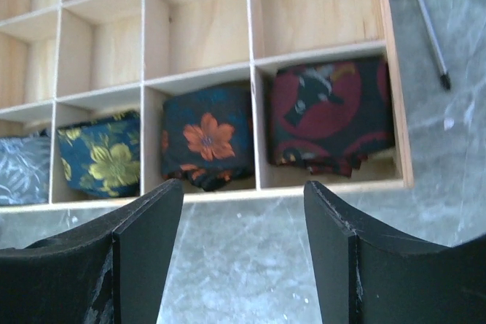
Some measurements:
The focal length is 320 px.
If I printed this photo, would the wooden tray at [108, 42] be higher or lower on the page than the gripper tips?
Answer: In the photo, the wooden tray at [108, 42] appears higher than the gripper tips.
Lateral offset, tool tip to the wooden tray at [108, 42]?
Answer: Compared with the fingertips, the wooden tray at [108, 42] sits off to the side by 171 millimetres left.
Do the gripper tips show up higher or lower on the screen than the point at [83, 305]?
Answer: The gripper tips are higher in the image.
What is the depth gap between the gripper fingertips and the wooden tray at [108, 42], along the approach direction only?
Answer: The along-axis distance from the fingertips to the wooden tray at [108, 42] works out to 258 millimetres.
